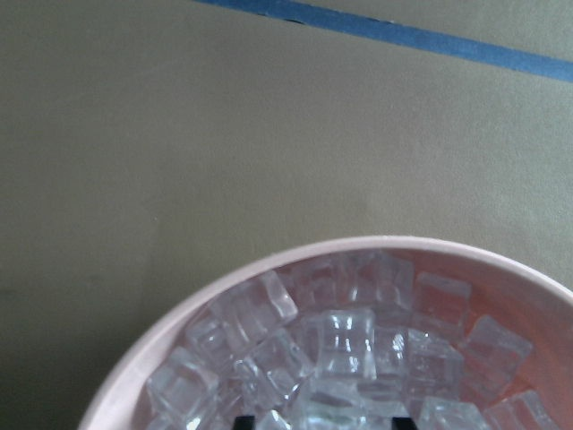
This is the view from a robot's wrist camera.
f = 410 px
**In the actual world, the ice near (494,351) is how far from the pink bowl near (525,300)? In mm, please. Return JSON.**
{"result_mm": 38}

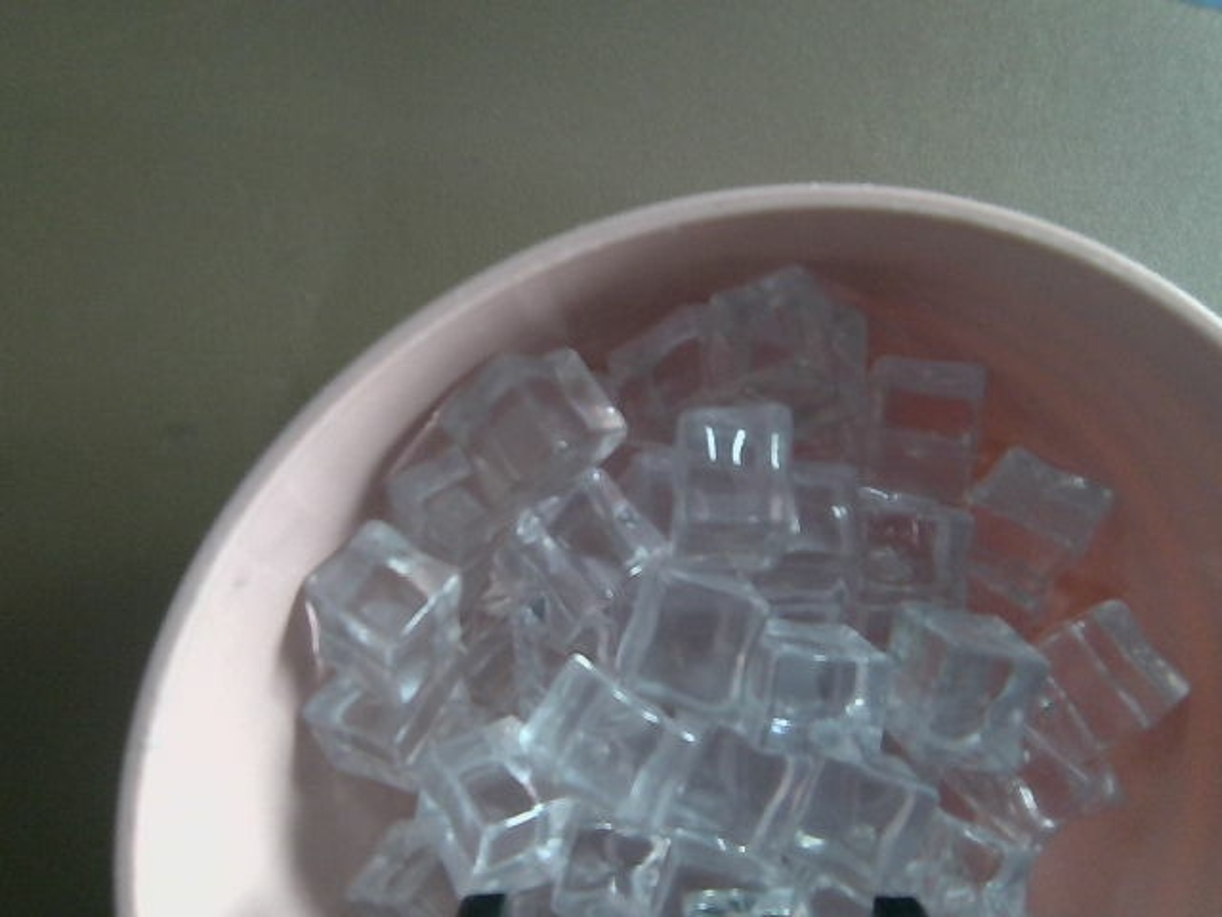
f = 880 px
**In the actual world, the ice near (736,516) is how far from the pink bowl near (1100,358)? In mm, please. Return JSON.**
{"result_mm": 68}

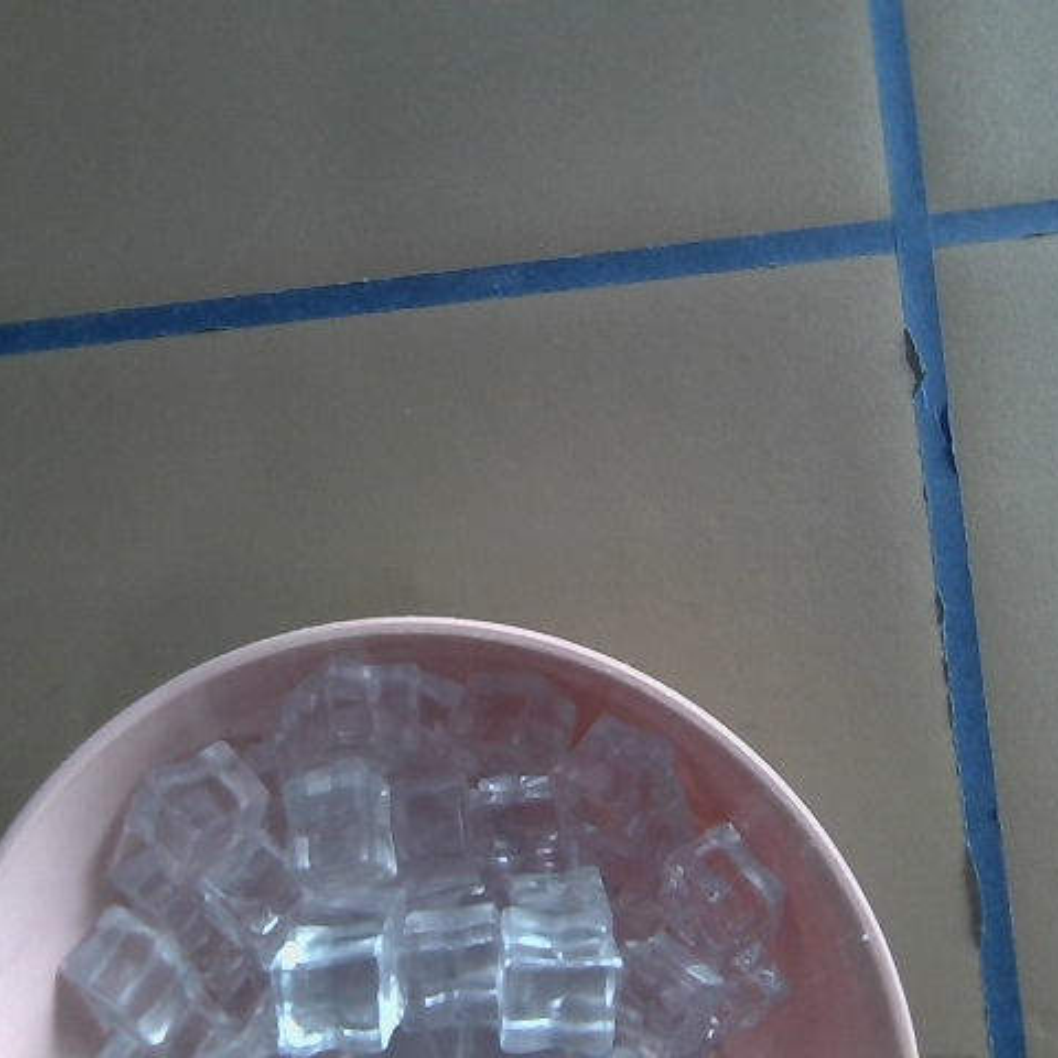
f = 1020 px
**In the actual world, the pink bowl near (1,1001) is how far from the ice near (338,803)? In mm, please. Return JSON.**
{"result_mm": 84}

